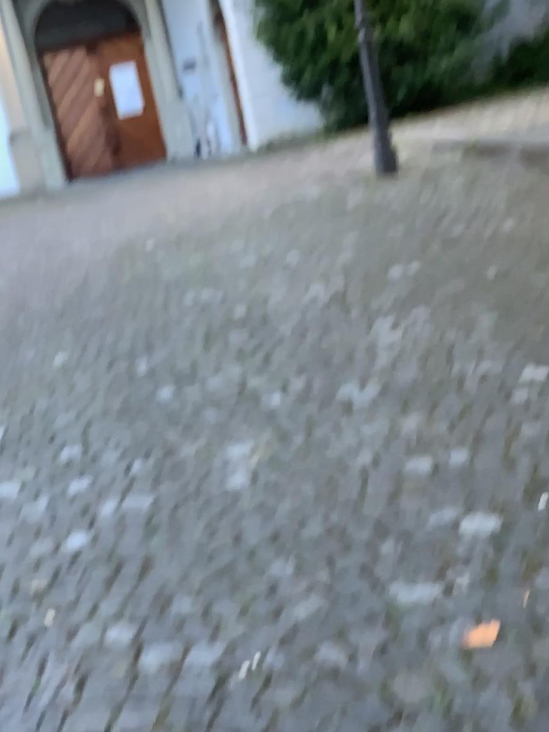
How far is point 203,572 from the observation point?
8.78 ft

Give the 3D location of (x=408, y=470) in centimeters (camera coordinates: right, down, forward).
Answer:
(41, 32, 305)

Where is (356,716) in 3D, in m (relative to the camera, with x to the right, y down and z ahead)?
(0.17, 0.70, 1.96)

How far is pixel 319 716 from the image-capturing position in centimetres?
199

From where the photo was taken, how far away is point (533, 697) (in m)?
1.93

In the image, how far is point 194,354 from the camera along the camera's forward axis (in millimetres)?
4745

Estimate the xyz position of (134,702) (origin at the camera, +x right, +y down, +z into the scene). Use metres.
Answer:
(-0.31, 0.74, 2.14)

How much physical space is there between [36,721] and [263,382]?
2178mm

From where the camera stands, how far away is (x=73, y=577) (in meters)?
2.79

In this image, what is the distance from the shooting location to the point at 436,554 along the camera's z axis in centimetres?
253

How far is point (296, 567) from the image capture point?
102 inches

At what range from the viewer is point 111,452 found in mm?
3732

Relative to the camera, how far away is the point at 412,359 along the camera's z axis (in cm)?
404
